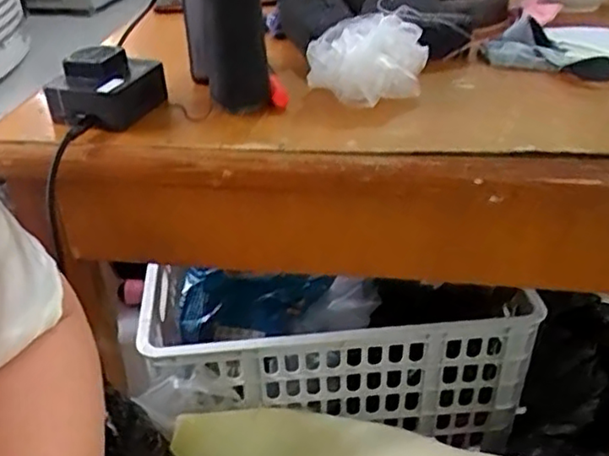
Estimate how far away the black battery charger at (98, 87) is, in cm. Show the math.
Endpoints: (43, 88), (167, 88)
Physical span ≈ 10.4 cm
Apparent span = 167 - 43 = 124 px
Focal length ≈ 660 px
Depth = focal length * physical span / apparent span = 660 * 10.4 / 124 = 55.4 cm
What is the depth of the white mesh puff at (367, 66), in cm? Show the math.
Endpoints: (305, 55), (428, 55)
Physical span ≈ 10.2 cm
Apparent span = 428 - 305 = 123 px
Depth = focal length * physical span / apparent span = 660 * 10.2 / 123 = 54.7 cm
